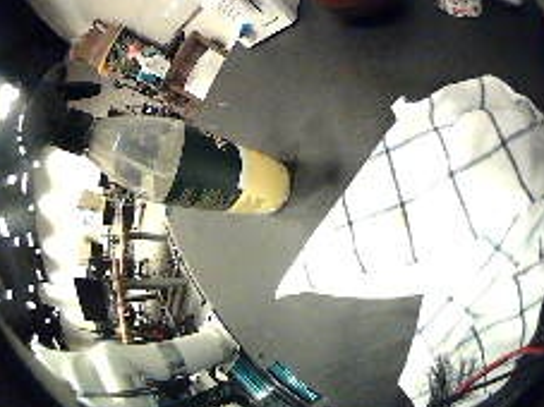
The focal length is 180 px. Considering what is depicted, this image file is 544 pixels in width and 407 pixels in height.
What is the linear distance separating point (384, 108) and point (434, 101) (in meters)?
0.07

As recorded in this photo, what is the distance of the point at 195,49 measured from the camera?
82.2cm

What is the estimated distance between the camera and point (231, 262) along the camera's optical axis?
0.32m

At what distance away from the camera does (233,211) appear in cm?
20.9

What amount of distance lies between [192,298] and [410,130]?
221.6 cm

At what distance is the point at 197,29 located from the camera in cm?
83.3

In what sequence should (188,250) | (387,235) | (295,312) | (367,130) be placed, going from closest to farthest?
(387,235) < (367,130) < (295,312) < (188,250)

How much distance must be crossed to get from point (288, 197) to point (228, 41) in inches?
52.51

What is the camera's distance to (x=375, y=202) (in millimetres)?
162

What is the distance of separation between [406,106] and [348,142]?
8.1 centimetres

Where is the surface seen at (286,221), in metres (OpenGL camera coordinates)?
(0.020, -0.025, -0.252)

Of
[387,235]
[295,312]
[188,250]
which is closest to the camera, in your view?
[387,235]

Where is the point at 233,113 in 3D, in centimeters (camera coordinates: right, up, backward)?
(-9.3, 20.3, -37.5)

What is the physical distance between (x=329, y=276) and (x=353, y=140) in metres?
0.16

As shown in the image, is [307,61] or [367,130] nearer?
[367,130]

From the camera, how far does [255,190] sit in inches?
7.65

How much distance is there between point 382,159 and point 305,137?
12.0cm

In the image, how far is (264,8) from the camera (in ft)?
0.77

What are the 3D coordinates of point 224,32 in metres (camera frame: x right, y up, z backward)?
(-0.357, 1.110, -0.825)

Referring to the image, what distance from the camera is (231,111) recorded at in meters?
0.38

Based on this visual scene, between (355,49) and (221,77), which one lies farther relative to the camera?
(221,77)

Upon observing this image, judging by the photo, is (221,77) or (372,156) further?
(221,77)

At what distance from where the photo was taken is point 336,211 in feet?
0.62
